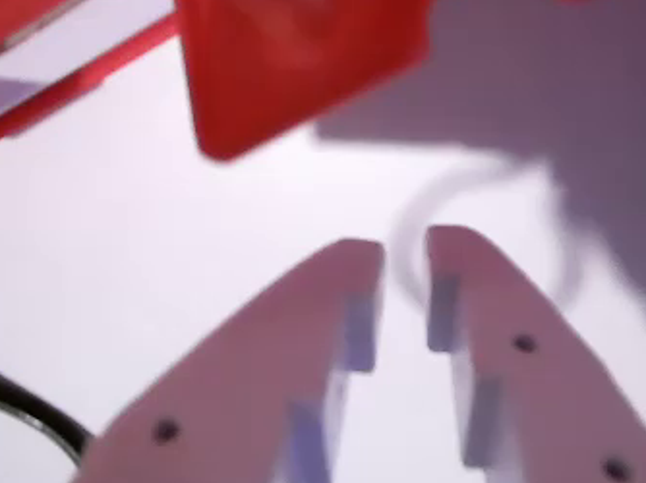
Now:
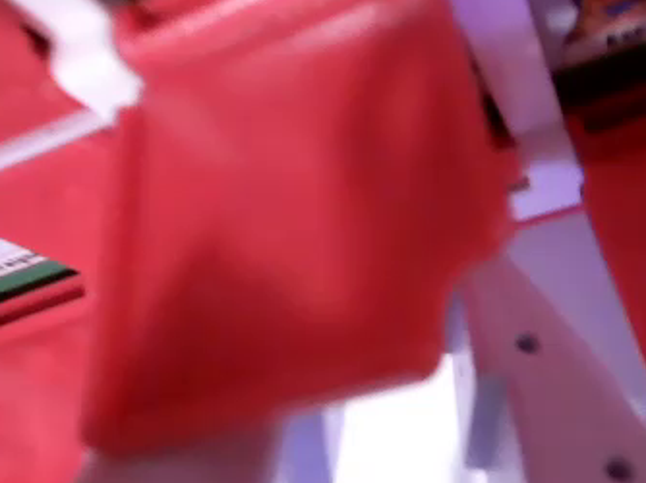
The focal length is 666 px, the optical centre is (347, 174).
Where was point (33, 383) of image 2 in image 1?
out of view
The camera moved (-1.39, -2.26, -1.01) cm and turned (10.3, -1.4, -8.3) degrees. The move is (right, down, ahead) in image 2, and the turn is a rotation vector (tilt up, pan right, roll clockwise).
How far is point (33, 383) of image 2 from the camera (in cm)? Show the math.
In image 1: out of view, so can't triangulate
Depth ≈ 9.8 cm
